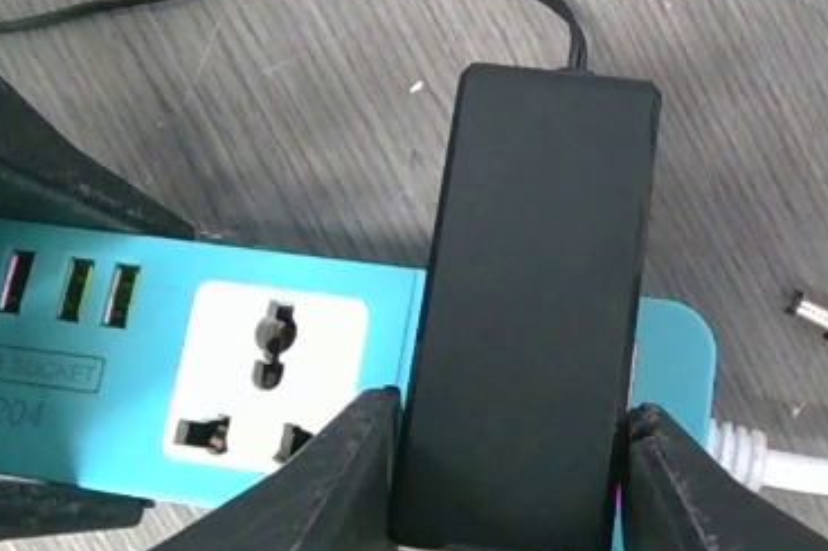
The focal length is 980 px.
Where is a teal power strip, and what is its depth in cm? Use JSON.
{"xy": [109, 360], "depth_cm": 17.8}
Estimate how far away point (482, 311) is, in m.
0.136
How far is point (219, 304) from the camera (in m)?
0.179
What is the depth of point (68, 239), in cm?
18.4
